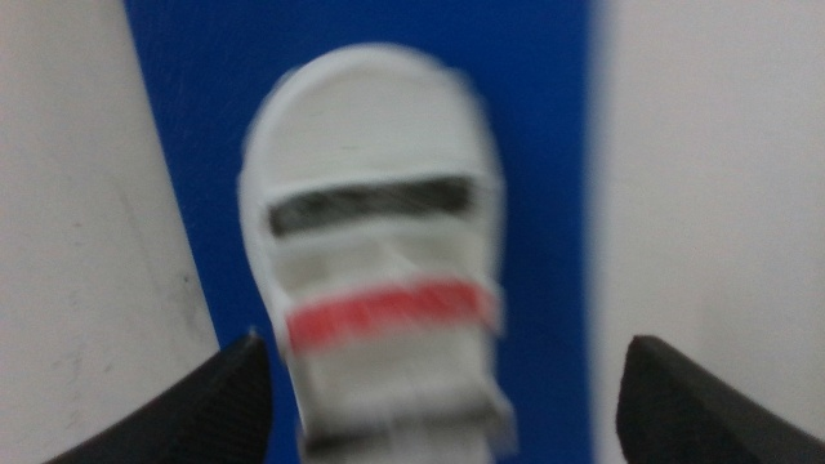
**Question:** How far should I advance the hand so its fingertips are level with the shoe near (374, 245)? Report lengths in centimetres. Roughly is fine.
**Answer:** ~3 cm

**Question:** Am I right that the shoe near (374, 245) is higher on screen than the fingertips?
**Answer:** Yes

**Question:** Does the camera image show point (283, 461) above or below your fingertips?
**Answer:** Below

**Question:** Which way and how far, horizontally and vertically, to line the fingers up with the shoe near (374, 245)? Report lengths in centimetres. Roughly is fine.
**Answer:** Left: 1 cm and up: 2 cm

